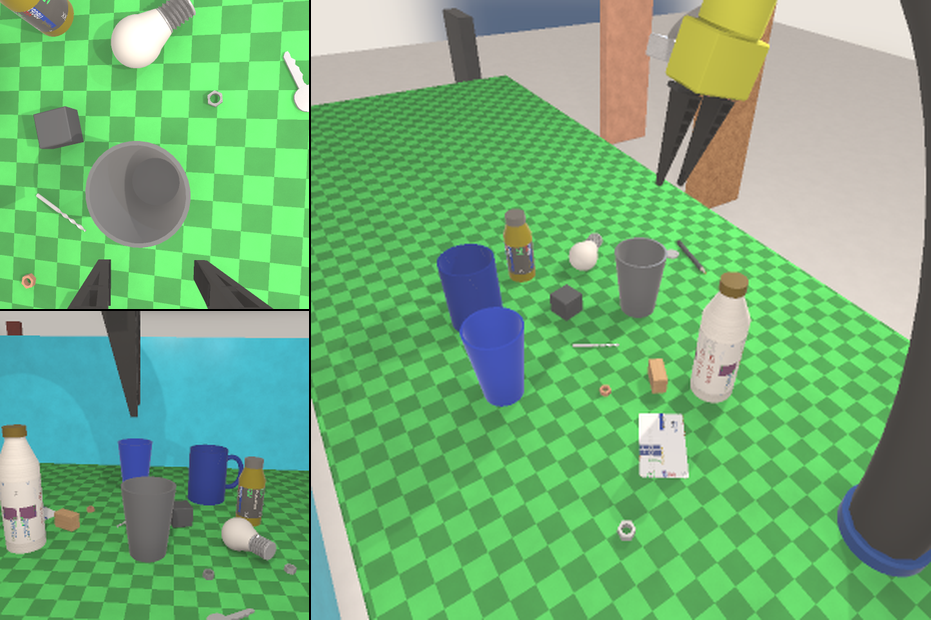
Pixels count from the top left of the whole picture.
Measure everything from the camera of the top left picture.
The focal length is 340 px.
* **the nut at <217, 93> from gripper fingertips:** 0.219 m
* **the cube sideways correction:** Left by 0.066 m
* **L/R of the key w.r.t. gripper:** Right
* **claw tip to the bulb distance:** 0.217 m
* **Wrist-cam up/down from the gripper's centerline toward the key:** Up
* **wrist image vertical delta from the gripper's centerline to the cube:** Up by 0.047 m
* **the drill bit left or right of hand:** Left
